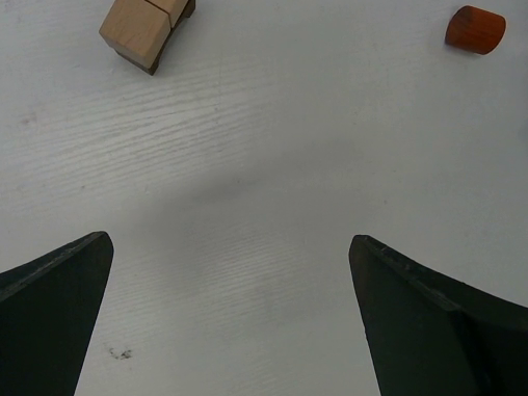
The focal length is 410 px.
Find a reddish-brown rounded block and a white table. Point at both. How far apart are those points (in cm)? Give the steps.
Reddish-brown rounded block: pixel (475, 30), depth ≈ 29.2 cm
White table: pixel (260, 148), depth ≈ 30.6 cm
Difference across the image ≈ 17.7 cm
Depth difference = 30.6 - 29.2 = 1.4 cm
Total distance = sqrt(difference across the image^2 + depth difference^2) = sqrt(17.7^2 + 1.4^2) = 17.8 cm
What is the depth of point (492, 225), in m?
0.34
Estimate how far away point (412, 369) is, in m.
0.10
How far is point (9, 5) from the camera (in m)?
0.28
